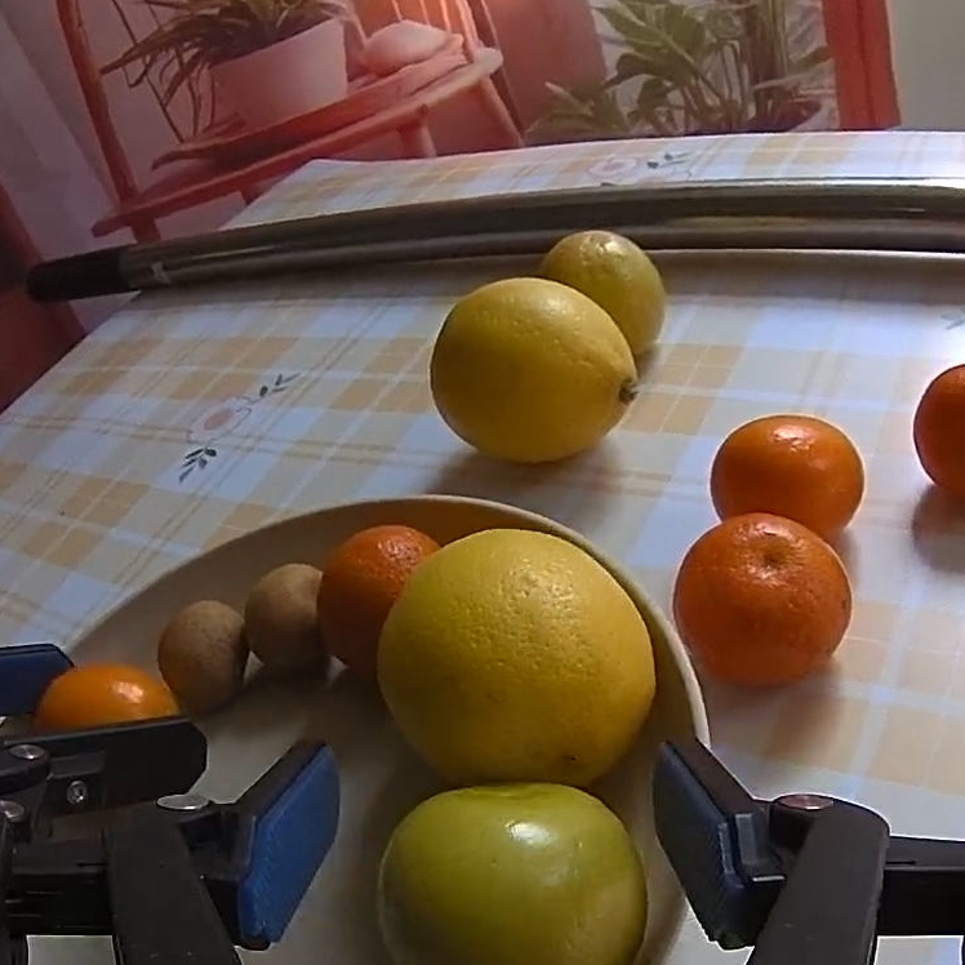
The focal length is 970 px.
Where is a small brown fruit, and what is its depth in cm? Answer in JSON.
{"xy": [285, 640], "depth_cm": 24.6}
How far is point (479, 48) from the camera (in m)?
0.927
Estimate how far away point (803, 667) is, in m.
0.201
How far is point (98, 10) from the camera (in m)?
0.795
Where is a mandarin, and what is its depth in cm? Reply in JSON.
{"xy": [759, 605], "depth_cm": 19.8}
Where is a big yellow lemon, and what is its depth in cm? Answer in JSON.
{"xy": [515, 657], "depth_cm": 17.5}
